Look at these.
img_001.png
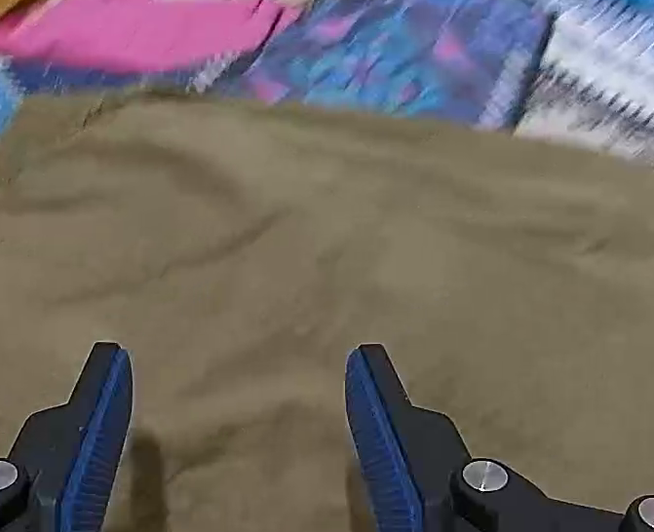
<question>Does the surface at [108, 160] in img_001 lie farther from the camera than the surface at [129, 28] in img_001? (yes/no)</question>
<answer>no</answer>
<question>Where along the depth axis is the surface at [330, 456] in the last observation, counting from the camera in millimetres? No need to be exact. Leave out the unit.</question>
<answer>151</answer>
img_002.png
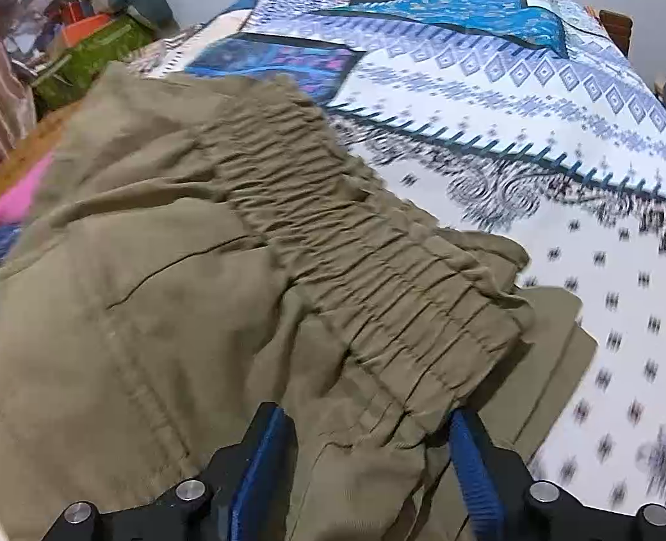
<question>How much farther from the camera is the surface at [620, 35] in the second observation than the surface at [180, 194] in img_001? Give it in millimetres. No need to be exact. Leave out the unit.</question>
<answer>331</answer>
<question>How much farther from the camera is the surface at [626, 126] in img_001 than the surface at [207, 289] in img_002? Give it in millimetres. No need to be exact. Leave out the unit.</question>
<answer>236</answer>
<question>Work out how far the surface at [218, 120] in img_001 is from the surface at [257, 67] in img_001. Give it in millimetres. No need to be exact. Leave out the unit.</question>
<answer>189</answer>
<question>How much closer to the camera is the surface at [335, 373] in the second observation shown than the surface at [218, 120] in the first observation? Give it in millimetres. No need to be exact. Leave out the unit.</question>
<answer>104</answer>
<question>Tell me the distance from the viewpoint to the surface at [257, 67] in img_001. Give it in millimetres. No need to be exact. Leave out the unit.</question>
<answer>401</answer>
